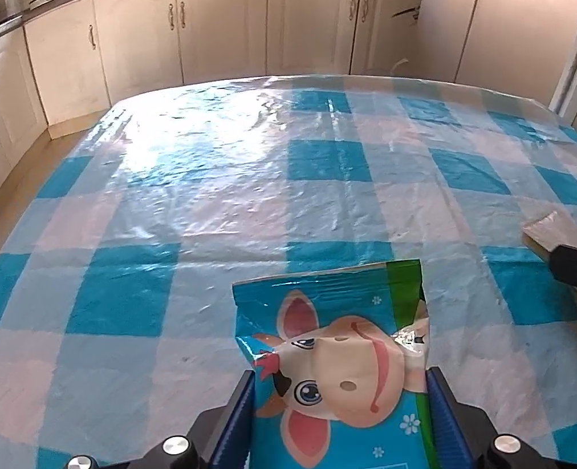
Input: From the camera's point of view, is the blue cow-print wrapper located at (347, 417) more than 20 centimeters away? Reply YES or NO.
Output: NO.
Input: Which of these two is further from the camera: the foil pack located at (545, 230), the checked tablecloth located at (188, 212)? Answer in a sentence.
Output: Measured from the camera, the farther of the foil pack located at (545, 230) and the checked tablecloth located at (188, 212) is the checked tablecloth.
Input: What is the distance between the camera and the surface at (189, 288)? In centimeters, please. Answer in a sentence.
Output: The camera is separated from the surface at (189, 288) by 16.1 centimeters.
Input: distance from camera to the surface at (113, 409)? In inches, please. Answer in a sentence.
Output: The surface at (113, 409) lies at roughly 4.6 inches from the camera.
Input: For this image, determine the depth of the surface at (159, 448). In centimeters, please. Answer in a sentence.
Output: From the lens, the surface at (159, 448) is about 7.0 centimeters away.
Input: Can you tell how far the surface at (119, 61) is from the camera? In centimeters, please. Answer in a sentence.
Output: The surface at (119, 61) is at a depth of 142.1 centimeters.
